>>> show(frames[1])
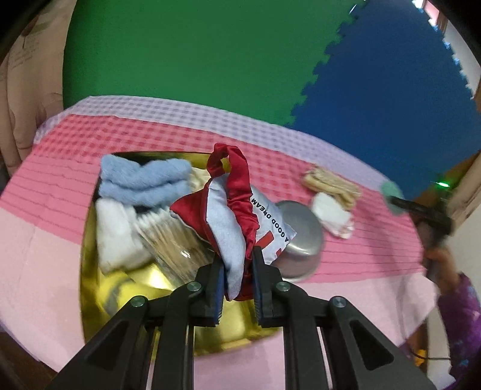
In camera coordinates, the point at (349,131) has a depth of 0.51 m.
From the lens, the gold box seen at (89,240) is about 0.14 m away.
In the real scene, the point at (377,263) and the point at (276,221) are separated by 0.32 m, point to point.
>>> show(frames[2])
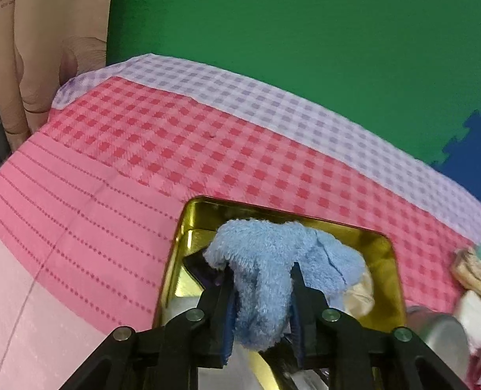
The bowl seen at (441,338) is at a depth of 0.13 m.
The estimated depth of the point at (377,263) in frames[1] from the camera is 0.30 m.
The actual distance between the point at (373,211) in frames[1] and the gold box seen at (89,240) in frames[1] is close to 0.58 m.
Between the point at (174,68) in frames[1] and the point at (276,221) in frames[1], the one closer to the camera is the point at (276,221) in frames[1].
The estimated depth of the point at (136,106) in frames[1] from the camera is 0.37 m.
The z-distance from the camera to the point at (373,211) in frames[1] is 0.41 m.
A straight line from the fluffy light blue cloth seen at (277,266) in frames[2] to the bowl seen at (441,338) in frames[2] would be 0.19 m long.
